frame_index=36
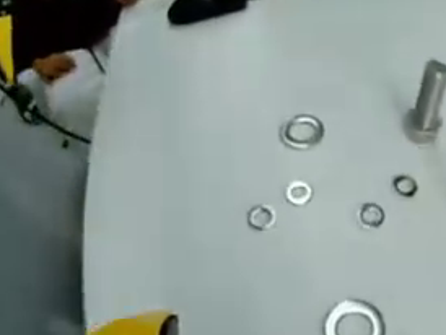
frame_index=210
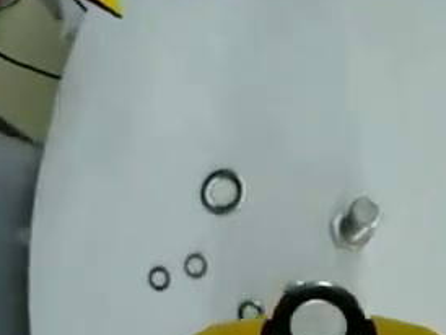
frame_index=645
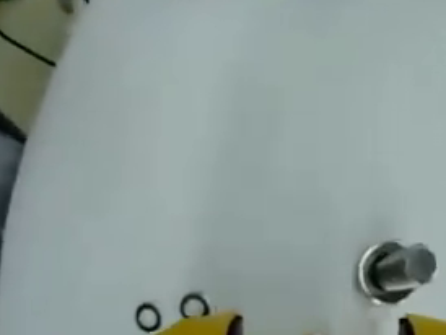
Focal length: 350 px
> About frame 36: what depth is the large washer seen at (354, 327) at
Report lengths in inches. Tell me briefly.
Roughly 6.8 in.
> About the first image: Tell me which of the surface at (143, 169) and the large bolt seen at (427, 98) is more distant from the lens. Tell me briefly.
That's the surface at (143, 169).
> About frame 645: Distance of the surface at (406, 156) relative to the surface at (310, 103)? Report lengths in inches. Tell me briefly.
~3.0 in
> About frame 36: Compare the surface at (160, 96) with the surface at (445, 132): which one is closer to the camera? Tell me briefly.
The surface at (445, 132) is closer to the camera.
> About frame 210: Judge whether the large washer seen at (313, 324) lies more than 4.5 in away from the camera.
Yes.
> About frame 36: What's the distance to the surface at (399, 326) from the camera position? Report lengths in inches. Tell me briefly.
I'd estimate 6.5 in.
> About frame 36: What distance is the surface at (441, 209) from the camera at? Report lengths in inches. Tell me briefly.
7.8 in or so.
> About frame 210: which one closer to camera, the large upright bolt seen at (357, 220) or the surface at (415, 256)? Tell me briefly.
the large upright bolt seen at (357, 220)
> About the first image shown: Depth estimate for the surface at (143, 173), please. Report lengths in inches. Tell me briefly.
About 11.0 in from the camera.
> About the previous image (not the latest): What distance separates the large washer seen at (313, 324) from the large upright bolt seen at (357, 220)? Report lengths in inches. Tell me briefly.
Straight line: 3.7 in.
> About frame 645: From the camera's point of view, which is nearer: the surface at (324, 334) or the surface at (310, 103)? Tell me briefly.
The surface at (324, 334), I think.
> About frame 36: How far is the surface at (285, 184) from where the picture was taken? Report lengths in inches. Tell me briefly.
9.5 in.
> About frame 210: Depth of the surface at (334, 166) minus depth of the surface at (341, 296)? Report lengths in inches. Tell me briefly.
It's 5.0 in deeper.
